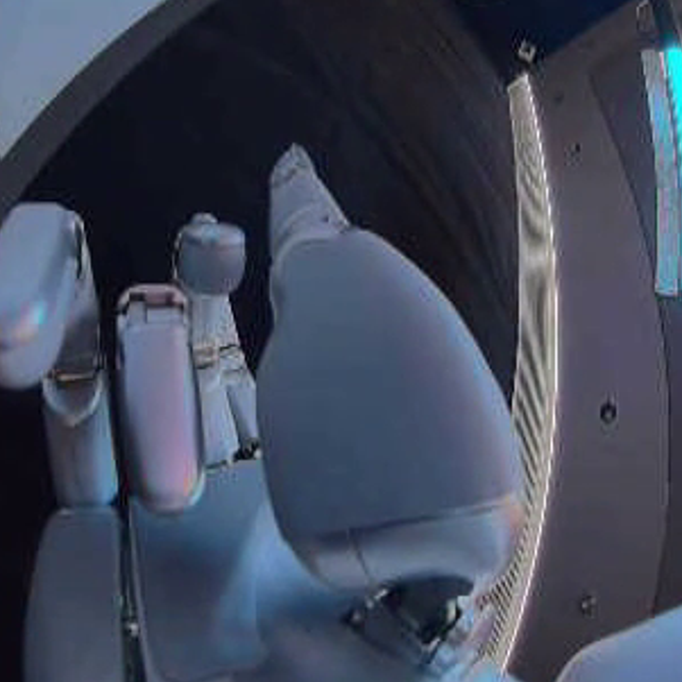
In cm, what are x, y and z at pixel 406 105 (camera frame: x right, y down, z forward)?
(28.0, -70.5, 102.2)

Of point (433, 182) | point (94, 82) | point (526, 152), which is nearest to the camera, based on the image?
point (94, 82)

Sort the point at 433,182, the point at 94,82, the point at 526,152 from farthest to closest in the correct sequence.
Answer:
1. the point at 526,152
2. the point at 433,182
3. the point at 94,82

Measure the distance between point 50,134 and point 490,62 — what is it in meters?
2.916

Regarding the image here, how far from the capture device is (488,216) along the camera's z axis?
1397mm

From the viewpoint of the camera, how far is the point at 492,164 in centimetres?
154.9

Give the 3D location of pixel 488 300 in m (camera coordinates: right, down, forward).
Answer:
(0.669, -0.127, 1.315)

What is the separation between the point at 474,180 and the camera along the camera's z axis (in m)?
1.343

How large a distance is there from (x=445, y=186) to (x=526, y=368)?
910 millimetres

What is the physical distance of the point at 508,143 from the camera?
1.864 meters

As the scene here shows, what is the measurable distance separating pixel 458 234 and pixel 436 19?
120.2 centimetres

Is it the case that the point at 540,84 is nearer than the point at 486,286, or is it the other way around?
the point at 486,286

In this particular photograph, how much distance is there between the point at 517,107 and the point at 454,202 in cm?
169.5

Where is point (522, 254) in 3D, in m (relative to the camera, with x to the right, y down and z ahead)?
(1.122, -0.374, 1.693)

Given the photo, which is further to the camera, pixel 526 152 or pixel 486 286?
pixel 526 152

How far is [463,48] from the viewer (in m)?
1.584

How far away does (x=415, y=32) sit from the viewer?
3.871 ft

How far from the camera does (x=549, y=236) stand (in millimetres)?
1623

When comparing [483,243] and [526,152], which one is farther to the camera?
[526,152]

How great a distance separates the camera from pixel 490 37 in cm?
192.8

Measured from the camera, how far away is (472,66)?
1.631 m

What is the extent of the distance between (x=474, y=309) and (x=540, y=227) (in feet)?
3.098

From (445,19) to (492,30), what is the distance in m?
0.816
